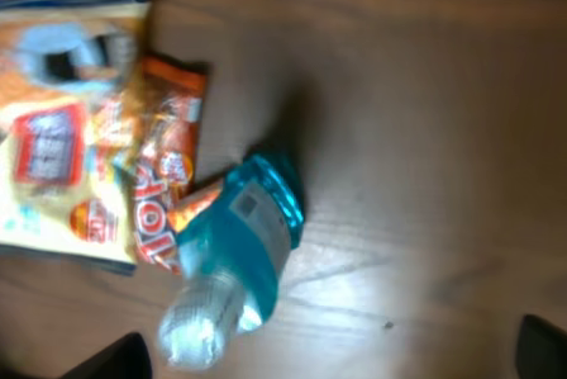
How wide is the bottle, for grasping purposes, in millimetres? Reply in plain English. The width of the bottle is 61 mm.
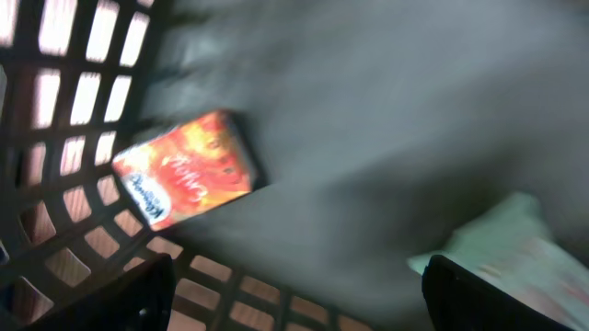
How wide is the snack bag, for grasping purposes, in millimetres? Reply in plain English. The width of the snack bag is 53 mm.
